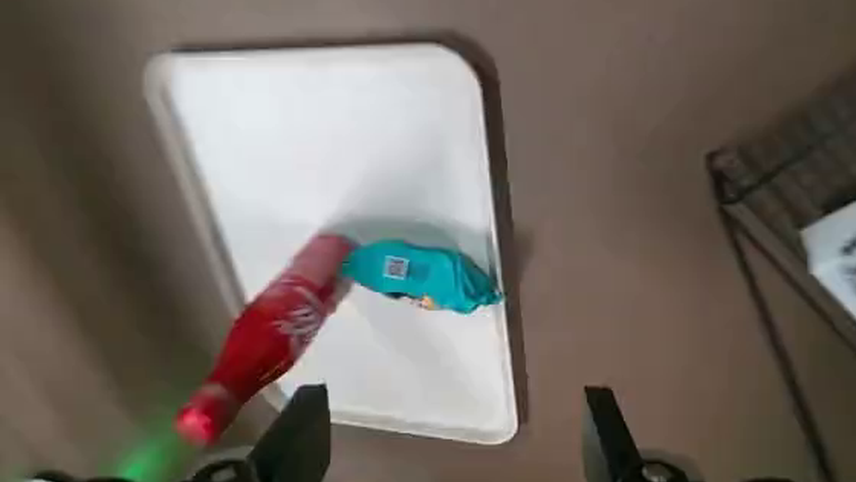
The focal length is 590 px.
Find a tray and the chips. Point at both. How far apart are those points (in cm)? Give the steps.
Tray: pixel (327, 133), depth ≈ 44.7 cm
Chips: pixel (422, 274), depth ≈ 45.0 cm
Offset across the image ≈ 12.8 cm
Depth offset = 45.0 - 44.7 = 0.3 cm
Total distance = √(offset across the image² + depth offset²) = √(12.8² + 0.3²) = 12.8 cm
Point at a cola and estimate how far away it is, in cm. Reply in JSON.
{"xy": [263, 345], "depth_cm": 38.7}
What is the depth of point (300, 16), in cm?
40.3
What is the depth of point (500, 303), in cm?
48.5
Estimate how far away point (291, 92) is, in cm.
43.5
